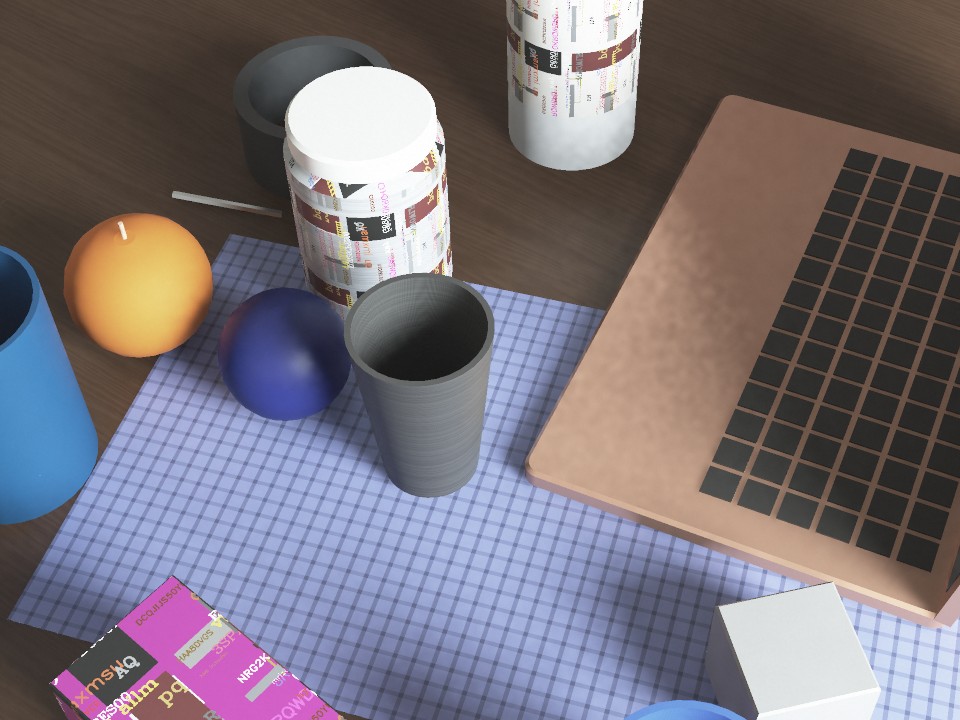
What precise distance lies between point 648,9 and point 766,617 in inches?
19.14

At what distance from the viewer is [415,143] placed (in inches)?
27.63

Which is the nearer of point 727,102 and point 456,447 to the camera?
point 456,447

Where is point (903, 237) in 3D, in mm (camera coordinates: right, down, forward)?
(232, -67, 800)

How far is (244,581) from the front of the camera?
0.687m

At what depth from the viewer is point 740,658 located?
1.954ft

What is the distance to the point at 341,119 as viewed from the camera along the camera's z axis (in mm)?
713

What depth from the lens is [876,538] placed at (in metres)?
0.676

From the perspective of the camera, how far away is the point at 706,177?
2.744 feet

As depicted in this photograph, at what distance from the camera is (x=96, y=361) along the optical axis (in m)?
0.777

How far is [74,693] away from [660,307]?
36.0cm

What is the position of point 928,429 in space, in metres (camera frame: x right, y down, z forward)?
(0.220, 0.034, 0.716)

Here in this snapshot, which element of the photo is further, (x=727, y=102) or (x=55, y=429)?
(x=727, y=102)

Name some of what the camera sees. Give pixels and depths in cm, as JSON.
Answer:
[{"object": "cup", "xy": [423, 348], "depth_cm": 70.4}, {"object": "jar", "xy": [366, 182], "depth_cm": 70.2}]

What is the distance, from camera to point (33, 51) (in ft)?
3.111

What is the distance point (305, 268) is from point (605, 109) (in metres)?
0.197

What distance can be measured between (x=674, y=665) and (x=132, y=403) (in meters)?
0.309

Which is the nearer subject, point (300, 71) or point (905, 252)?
point (905, 252)
